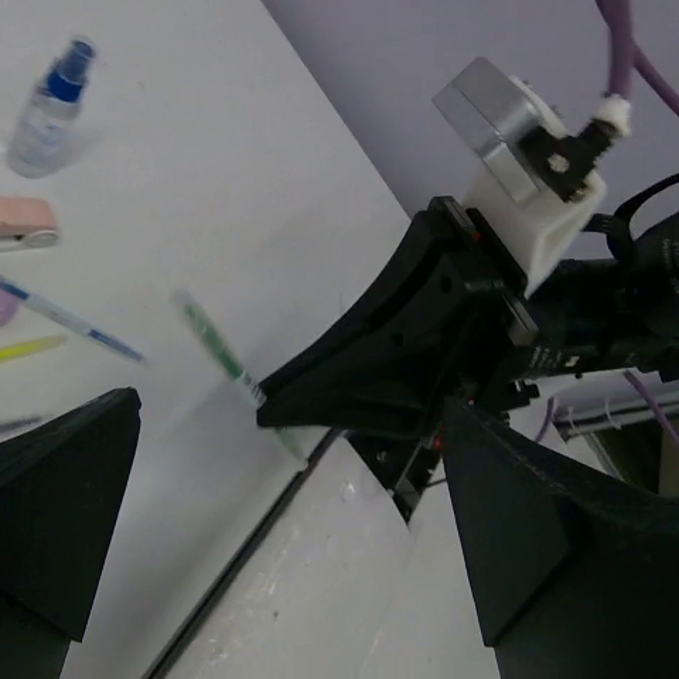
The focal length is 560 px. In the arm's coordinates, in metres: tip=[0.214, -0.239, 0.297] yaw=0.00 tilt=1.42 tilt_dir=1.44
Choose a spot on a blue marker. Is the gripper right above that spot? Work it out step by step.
Blue marker: pixel (36, 303)
Going straight down, the gripper lands at: (14, 534)
Error right in the image ≈ -0.024 m, ignoring height (the point only appears right of the landing spot because of the viewpoint)
Error up in the image ≈ 0.155 m
Image right, in the arm's axes = (cos(yaw), sin(yaw)) = (cos(0.00), sin(0.00)) = (1.000, 0.000)
Image up, in the arm's axes = (-sin(yaw), cos(yaw)) = (0.000, 1.000)
Move = error right * image right + error up * image up = -0.024 * (1.000, 0.000) + 0.155 * (0.000, 1.000) = (-0.024, 0.155) m
Goal = tip + move = (0.214, -0.239) + (-0.024, 0.155) = (0.190, -0.084) m
Distance to move = sqrt((-0.024)^2 + 0.155^2) = 0.157 m
Lined up (within 0.02 m)? 0.157 >= 0.02, so no
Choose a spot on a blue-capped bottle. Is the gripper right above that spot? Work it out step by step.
Blue-capped bottle: pixel (40, 144)
Going straight down, the gripper lands at: (14, 534)
Error right in the image ≈ -0.057 m, ignoring height (the point only appears right of the landing spot because of the viewpoint)
Error up in the image ≈ 0.255 m
Image right, in the arm's axes = (cos(yaw), sin(yaw)) = (cos(0.00), sin(0.00)) = (1.000, 0.000)
Image up, in the arm's axes = (-sin(yaw), cos(yaw)) = (0.000, 1.000)
Move = error right * image right + error up * image up = -0.057 * (1.000, 0.000) + 0.255 * (0.000, 1.000) = (-0.057, 0.255) m
Goal = tip + move = (0.214, -0.239) + (-0.057, 0.255) = (0.157, 0.016) m
Distance to move = sqrt((-0.057)^2 + 0.255^2) = 0.261 m
Lined up (within 0.02 m)? 0.261 >= 0.02, so no
